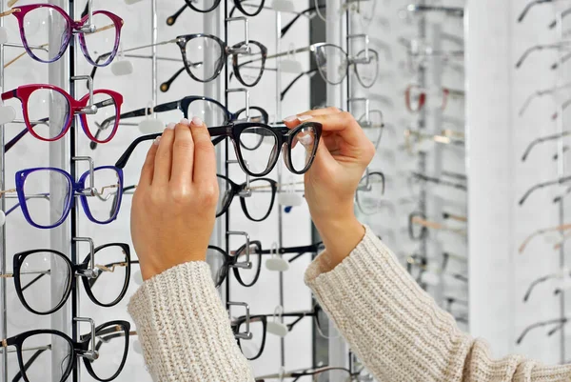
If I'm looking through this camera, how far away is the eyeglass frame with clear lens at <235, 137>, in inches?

~34.9 in

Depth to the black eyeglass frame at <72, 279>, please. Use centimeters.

~97.0 cm

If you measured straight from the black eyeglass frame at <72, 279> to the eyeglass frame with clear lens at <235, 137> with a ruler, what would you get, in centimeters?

~20.5 cm

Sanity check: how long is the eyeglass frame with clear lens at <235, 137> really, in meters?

~0.156 m

